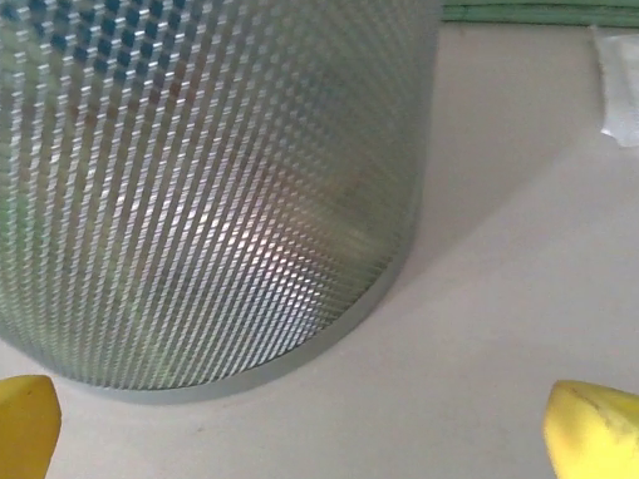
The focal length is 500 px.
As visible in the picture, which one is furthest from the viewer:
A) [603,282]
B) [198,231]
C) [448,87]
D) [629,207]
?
[448,87]

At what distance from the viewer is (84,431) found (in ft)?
0.60

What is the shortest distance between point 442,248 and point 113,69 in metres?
0.16

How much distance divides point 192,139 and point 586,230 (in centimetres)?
17.6

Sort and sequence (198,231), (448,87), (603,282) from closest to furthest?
(198,231) → (603,282) → (448,87)

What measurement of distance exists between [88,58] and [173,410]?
14.1 centimetres

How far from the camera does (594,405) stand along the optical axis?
83mm

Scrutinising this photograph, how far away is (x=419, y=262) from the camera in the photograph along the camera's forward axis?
0.688 feet

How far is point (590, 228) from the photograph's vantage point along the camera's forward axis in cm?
20.9

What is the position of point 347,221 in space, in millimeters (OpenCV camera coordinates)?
(8, -5, 147)

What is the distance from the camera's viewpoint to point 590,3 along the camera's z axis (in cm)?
28.3

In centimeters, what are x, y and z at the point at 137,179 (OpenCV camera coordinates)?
(-3.7, -1.2, 9.8)

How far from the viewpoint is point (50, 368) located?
0.18m

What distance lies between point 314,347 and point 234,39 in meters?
0.13

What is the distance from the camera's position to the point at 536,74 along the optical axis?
278mm

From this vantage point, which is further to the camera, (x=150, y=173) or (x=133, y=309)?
(x=133, y=309)

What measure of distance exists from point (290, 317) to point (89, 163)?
0.290ft

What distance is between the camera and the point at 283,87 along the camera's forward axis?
99 mm

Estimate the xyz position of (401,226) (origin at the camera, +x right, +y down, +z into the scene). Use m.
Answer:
(0.030, -0.005, 0.187)

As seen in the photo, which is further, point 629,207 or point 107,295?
point 629,207

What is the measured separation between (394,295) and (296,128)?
0.11 m

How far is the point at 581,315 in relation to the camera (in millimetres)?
185

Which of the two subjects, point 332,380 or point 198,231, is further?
point 332,380
